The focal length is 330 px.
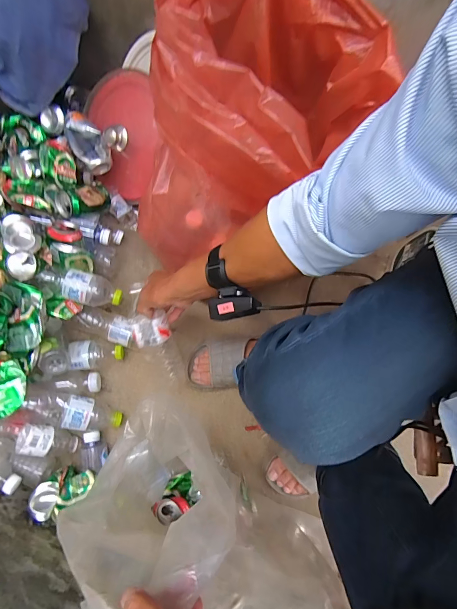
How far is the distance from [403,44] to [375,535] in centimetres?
69.8

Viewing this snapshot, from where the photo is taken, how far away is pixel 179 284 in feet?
1.627

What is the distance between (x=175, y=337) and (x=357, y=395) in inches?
21.77

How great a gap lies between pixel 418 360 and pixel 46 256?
2.107ft

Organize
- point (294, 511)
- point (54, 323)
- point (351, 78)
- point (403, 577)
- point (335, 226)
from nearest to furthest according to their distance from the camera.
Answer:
point (335, 226)
point (403, 577)
point (351, 78)
point (294, 511)
point (54, 323)

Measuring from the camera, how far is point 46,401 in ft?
2.049

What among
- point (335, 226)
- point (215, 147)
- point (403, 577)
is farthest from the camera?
point (215, 147)

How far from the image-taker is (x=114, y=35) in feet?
2.391

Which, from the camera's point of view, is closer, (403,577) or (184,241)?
(403,577)

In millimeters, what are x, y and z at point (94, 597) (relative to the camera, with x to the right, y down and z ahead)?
(-107, 233, 254)

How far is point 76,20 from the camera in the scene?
0.634 metres

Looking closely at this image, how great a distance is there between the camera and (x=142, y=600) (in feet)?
0.757

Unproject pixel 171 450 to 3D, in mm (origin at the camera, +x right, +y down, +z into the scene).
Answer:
(-90, 225, 504)

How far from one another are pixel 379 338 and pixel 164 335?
406 mm

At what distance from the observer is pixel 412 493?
470 mm

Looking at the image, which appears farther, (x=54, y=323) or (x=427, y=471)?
(x=54, y=323)

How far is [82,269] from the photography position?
0.674 metres

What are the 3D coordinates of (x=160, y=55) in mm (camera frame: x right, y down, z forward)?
(-93, -335, 444)

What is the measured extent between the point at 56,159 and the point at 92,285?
292 millimetres

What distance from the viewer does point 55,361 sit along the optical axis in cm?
61.9

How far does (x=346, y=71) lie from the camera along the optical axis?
0.540 meters

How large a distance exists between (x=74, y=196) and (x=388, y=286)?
2.030 feet

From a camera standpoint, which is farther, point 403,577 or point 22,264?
point 22,264
